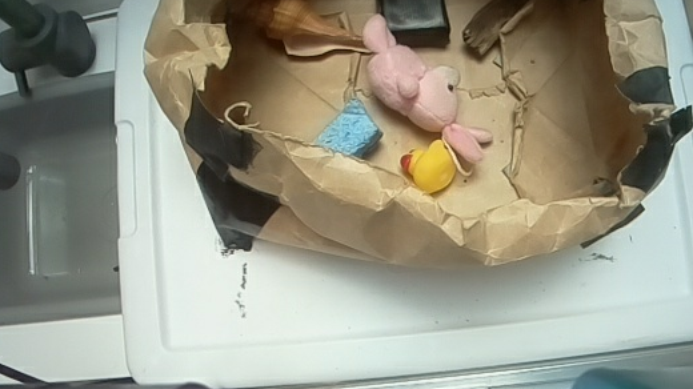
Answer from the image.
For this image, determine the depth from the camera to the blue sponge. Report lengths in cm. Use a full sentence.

The blue sponge lies at roughly 27.7 cm from the camera.

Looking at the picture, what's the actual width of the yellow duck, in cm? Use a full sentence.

The yellow duck is roughly 2.8 cm across.

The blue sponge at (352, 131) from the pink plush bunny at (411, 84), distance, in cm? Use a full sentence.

The straight-line distance between the blue sponge and the pink plush bunny is 4.6 cm.

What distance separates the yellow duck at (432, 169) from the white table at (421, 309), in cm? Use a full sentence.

The distance of the yellow duck from the white table is about 9.1 cm.

